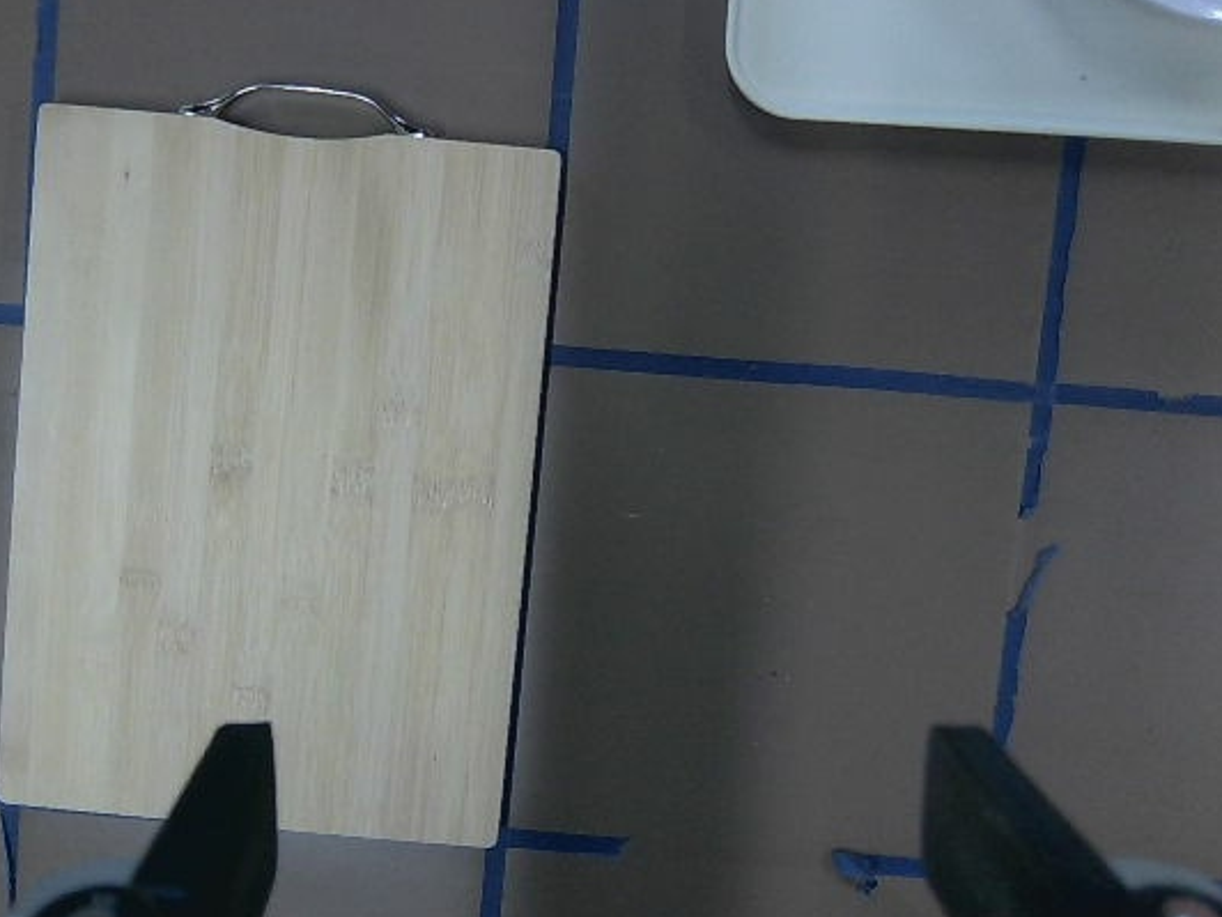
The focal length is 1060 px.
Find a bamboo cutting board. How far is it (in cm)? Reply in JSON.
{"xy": [283, 345], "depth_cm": 49.9}
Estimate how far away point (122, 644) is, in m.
0.509
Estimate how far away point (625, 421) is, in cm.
50.7
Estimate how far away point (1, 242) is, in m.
0.503
